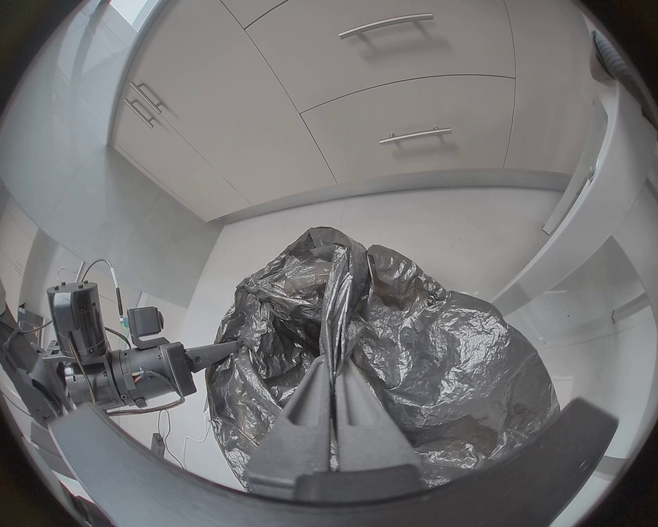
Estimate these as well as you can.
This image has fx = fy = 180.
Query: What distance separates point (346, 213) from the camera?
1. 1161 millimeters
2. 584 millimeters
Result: 2.
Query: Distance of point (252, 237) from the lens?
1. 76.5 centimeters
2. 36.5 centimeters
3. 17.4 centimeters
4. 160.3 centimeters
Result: 1.
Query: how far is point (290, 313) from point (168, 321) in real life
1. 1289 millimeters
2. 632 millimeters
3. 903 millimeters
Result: 3.
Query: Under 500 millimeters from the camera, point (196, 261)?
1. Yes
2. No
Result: 2.
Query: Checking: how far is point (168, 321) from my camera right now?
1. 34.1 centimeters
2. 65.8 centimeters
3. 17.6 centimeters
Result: 2.
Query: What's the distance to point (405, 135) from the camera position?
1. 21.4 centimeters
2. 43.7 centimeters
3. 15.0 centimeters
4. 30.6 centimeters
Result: 4.
